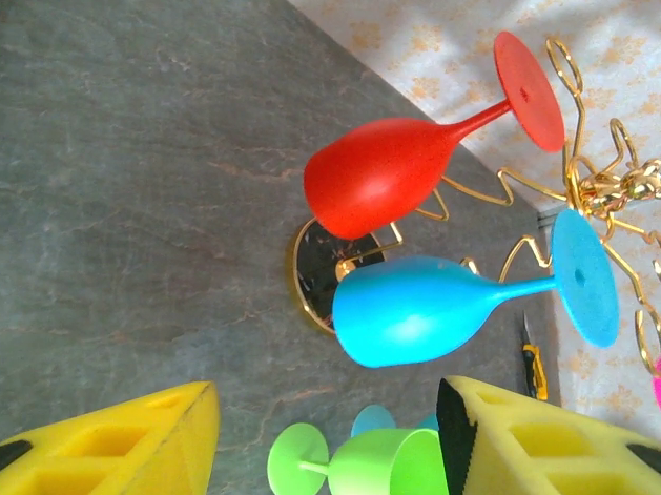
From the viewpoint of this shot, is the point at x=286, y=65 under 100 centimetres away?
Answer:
yes
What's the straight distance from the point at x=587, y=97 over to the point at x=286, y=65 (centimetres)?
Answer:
roughly 50.8 centimetres
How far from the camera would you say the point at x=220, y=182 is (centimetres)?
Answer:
roughly 44.8 centimetres
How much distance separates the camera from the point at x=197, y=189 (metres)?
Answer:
roughly 0.428 metres
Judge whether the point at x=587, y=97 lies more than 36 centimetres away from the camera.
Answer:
yes
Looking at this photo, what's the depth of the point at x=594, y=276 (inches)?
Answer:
roughly 9.1 inches
